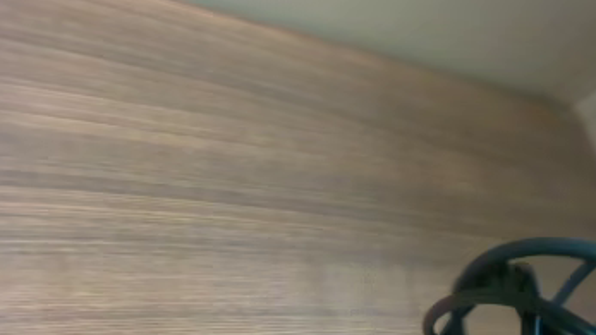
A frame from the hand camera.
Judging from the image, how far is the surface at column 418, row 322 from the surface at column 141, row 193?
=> Somewhere around 27.7 cm.
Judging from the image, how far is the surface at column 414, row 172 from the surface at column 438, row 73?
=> Somewhere around 19.5 cm.
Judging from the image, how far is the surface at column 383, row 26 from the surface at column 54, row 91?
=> Somewhere around 39.0 cm.
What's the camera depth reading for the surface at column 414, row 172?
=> I'd say 62.3 cm.
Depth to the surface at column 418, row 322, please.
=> Roughly 51.4 cm from the viewpoint.
